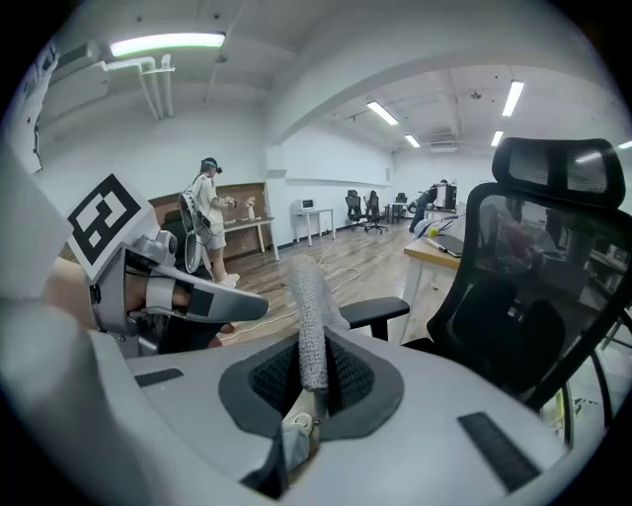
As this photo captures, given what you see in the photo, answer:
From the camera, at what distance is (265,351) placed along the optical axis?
68 mm

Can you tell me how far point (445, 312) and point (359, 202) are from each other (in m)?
4.093

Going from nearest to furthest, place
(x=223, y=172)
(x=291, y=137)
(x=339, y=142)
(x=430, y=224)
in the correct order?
(x=430, y=224)
(x=223, y=172)
(x=291, y=137)
(x=339, y=142)

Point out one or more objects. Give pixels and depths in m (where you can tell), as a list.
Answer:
- person (209, 222)
- armrest (376, 310): 0.406 m
- cloth (309, 322): 0.086 m

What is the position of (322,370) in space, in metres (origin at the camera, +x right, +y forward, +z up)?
(0.003, 0.070, -0.063)

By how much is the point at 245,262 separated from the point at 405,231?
13.558ft

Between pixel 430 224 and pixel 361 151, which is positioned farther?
pixel 361 151

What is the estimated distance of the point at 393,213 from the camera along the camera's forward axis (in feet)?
16.378

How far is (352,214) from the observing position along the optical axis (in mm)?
4220

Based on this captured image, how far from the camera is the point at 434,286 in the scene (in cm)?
140.9

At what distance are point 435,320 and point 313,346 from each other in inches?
22.22

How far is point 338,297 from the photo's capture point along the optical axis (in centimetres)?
147.9

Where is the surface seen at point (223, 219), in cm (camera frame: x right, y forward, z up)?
(-168.2, 238.5, 63.0)

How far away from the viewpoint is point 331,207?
12.807 feet

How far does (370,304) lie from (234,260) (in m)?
2.859

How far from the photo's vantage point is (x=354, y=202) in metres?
4.032

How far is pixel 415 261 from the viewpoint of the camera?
52.3 cm

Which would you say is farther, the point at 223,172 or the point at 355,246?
the point at 355,246
